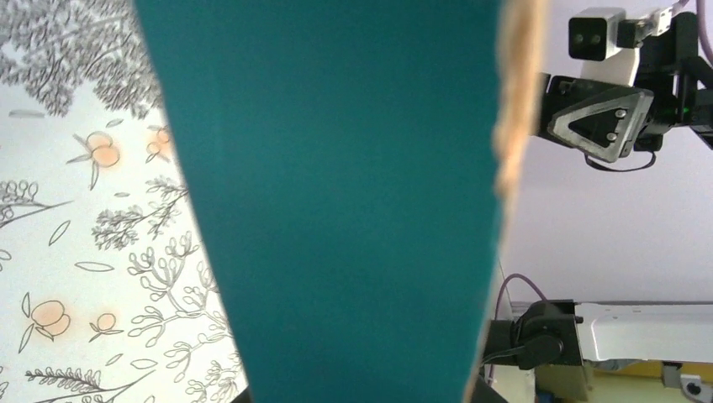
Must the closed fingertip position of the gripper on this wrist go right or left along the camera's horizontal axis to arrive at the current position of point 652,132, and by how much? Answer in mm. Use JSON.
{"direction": "right", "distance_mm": 313}

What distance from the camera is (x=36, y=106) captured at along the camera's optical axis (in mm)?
138

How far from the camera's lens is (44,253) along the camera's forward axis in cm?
13.4

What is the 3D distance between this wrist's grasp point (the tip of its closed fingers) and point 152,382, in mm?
122

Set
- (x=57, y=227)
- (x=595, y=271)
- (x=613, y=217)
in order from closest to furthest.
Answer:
(x=57, y=227), (x=613, y=217), (x=595, y=271)

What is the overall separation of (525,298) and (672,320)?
46.4 centimetres

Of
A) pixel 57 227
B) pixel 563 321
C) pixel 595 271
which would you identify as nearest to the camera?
pixel 57 227

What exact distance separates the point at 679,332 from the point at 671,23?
12.82 inches

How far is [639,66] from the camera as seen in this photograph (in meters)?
0.38

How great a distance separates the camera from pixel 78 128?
0.490 feet

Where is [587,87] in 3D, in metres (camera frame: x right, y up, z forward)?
(0.223, 0.110, 0.350)

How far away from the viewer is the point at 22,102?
0.14 m

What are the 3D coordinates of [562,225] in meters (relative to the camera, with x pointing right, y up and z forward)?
(0.414, -0.051, 0.733)

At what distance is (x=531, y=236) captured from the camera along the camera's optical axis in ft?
2.53

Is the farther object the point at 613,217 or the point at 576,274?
the point at 576,274

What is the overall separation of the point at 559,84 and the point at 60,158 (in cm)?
41.2

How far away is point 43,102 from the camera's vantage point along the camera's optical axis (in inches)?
5.54

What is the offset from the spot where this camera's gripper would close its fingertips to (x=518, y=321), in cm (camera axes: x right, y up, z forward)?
(22.2, -13.4, 40.9)

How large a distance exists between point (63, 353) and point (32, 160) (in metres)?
0.07

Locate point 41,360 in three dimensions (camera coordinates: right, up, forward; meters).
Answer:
(-0.114, -0.058, 0.129)

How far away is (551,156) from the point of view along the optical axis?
66.9 centimetres

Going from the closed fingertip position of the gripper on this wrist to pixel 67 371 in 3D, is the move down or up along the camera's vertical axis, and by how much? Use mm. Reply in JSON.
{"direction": "down", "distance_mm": 30}

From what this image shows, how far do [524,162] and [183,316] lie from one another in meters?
0.67

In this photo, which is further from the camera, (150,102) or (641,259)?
(641,259)

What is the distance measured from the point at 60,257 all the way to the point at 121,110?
69mm

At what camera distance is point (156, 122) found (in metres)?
0.18

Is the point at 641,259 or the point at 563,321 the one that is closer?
the point at 563,321
